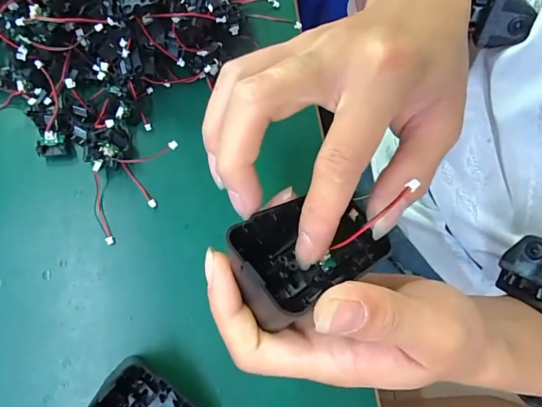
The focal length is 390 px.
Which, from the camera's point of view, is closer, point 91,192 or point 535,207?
point 91,192

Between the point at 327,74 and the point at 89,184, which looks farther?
the point at 89,184

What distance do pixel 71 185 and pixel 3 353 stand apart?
11.4 centimetres

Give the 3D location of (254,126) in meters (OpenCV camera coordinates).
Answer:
(-0.007, -0.030, 0.151)

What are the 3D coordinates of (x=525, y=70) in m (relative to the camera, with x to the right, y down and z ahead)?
(0.160, -0.085, 0.258)

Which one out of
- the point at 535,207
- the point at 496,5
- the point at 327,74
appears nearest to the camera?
the point at 327,74

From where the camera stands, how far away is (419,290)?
0.577 feet

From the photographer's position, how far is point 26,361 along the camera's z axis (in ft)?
0.775

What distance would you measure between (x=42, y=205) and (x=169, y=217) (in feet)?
0.292

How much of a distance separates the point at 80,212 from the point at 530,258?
0.297m

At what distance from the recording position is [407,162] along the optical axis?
0.175 metres

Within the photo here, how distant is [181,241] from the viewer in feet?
0.872

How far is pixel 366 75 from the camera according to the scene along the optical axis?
0.504 ft

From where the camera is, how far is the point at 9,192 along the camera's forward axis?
0.262m

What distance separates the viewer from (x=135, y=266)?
0.257 meters

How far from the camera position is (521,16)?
25.0cm

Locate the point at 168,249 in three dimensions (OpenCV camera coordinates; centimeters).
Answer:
(-7.1, 3.1, 26.3)

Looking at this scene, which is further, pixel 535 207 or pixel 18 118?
pixel 535 207

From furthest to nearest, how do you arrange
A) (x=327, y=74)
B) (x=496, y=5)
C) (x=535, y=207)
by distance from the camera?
(x=535, y=207)
(x=496, y=5)
(x=327, y=74)

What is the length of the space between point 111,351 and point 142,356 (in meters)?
0.019

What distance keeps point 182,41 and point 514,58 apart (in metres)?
0.217

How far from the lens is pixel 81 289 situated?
9.83 inches

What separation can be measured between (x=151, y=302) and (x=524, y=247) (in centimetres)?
24.4
